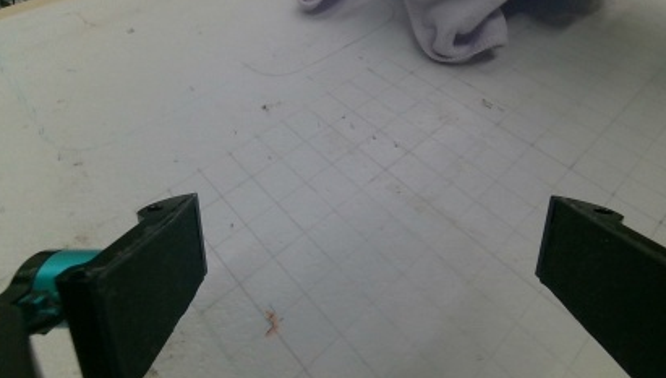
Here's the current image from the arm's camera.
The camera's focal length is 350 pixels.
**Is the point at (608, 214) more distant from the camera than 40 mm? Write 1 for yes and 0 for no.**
1

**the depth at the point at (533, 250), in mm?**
The depth is 171 mm.

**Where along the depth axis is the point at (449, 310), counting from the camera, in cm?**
It's about 15.4 cm away.

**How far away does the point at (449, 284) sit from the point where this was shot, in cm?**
Roughly 16.1 cm.

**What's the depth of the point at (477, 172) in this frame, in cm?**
That's 20.0 cm.

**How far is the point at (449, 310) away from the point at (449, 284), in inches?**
roughly 0.5 in

